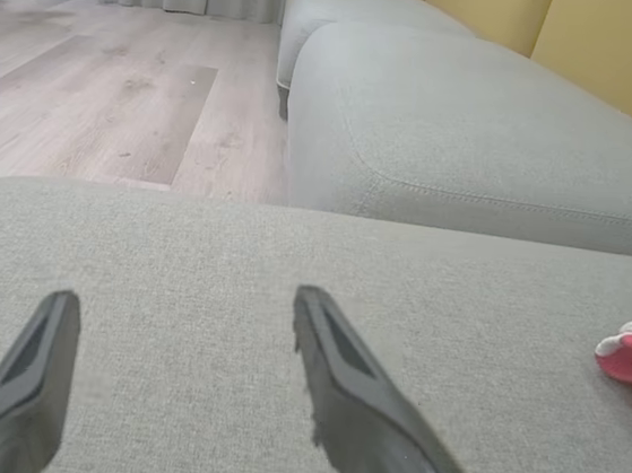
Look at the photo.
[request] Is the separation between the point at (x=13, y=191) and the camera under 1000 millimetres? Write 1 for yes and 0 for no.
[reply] 1
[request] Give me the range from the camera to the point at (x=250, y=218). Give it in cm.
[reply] 43.6 centimetres
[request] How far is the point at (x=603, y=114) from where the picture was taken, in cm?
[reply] 101.8 centimetres
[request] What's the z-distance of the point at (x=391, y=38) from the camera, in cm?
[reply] 133.2 centimetres
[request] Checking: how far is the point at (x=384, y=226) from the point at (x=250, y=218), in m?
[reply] 0.115 metres
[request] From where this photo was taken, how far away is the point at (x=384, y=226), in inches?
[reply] 19.0 inches
